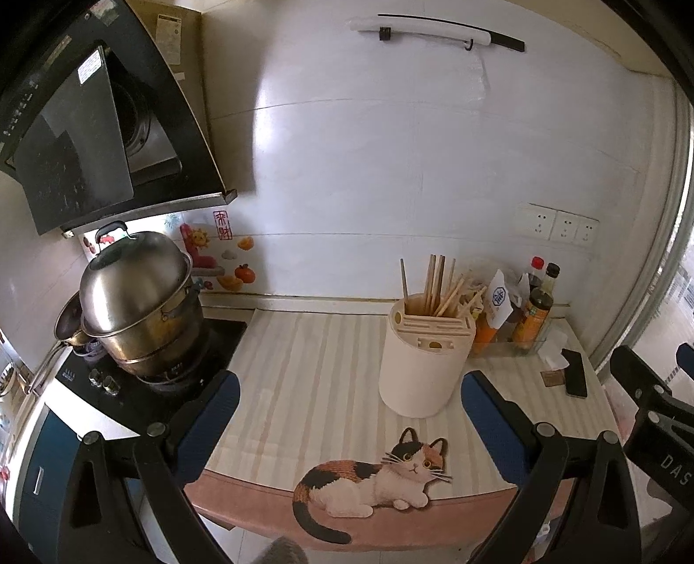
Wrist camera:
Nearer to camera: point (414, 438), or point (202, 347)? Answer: point (414, 438)
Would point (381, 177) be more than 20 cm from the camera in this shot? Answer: yes
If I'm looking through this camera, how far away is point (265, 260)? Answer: approximately 67.6 cm
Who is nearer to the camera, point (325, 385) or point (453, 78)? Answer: point (453, 78)
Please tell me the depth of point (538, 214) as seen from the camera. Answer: approximately 51.1 cm
